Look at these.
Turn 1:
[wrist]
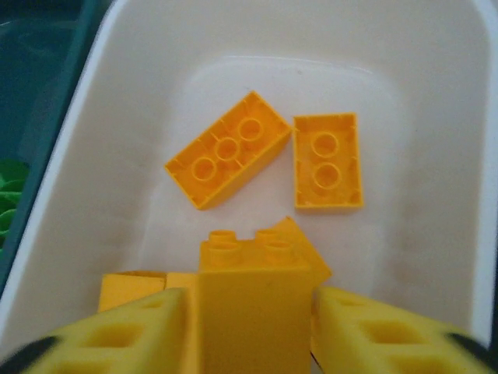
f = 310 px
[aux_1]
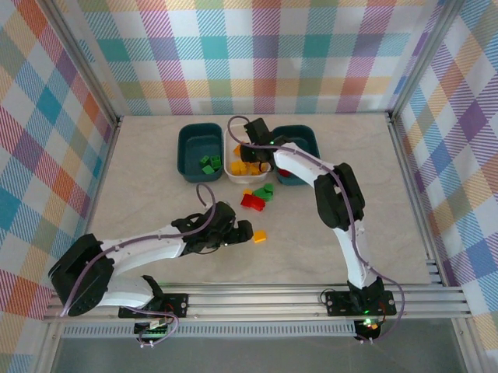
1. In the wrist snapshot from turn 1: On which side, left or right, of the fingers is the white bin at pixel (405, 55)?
right
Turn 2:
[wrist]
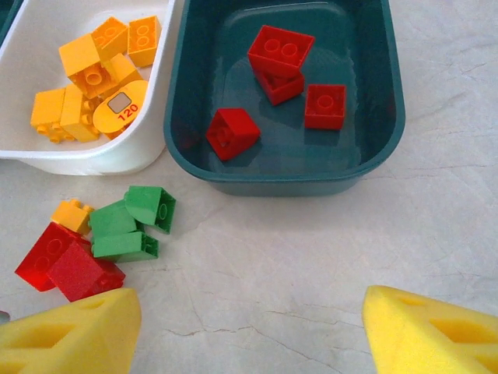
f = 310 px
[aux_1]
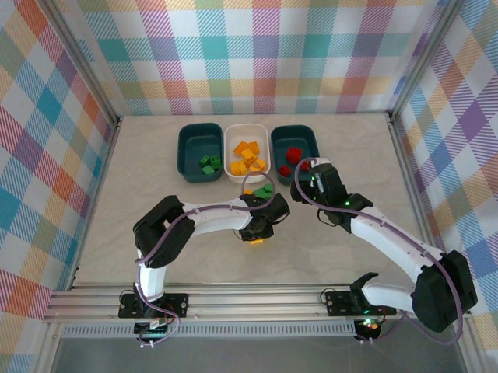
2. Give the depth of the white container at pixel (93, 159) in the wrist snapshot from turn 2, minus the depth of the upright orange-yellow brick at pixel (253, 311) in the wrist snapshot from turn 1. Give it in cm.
16.0cm
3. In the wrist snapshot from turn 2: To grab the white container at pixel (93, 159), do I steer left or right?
left
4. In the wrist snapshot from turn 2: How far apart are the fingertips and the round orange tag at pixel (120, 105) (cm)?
24.2cm
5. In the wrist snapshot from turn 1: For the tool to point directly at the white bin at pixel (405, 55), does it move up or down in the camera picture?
up
